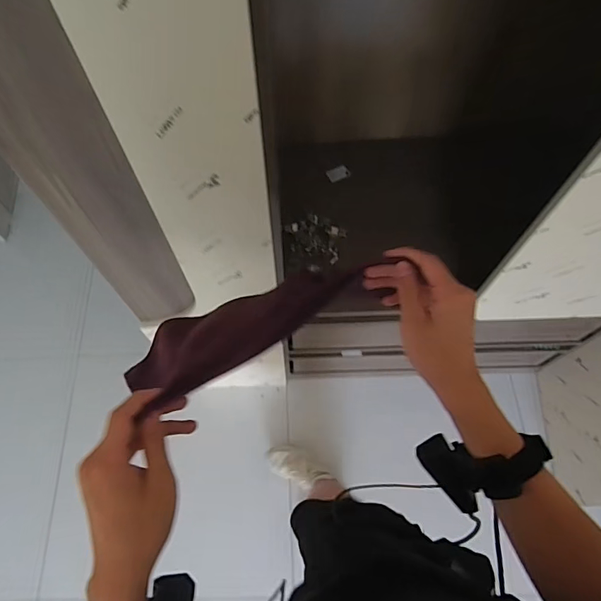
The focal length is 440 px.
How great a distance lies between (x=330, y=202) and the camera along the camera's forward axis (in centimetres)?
128.8

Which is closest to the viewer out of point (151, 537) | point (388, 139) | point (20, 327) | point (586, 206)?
point (151, 537)

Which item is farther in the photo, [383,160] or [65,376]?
[65,376]

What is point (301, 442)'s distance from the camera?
149.6 centimetres

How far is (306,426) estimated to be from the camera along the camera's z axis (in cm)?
149.2

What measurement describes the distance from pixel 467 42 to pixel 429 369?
0.858 meters

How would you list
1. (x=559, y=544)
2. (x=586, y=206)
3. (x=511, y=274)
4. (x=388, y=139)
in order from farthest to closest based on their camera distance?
(x=388, y=139) → (x=511, y=274) → (x=586, y=206) → (x=559, y=544)

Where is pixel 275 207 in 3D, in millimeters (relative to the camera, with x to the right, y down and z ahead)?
(-43, -147, 708)

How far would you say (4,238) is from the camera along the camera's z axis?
1788 millimetres

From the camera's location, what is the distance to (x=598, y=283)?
938mm

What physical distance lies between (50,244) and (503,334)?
184.7 centimetres

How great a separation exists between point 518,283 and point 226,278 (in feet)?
1.941

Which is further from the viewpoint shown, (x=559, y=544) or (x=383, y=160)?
(x=383, y=160)

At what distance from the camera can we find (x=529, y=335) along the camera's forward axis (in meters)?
1.222

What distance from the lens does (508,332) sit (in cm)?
120.3

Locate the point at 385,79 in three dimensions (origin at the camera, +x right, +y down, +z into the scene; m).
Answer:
(0.201, -0.529, 1.092)

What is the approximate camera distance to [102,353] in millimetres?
1700

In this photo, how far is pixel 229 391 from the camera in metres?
1.511

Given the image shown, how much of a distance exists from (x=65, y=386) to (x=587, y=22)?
2151 millimetres

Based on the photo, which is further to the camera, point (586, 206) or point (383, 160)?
point (383, 160)

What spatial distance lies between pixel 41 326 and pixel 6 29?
1.812 m

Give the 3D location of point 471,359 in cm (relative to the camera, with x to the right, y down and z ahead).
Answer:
(14.7, 5.1, 39.3)

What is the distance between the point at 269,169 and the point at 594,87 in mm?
546
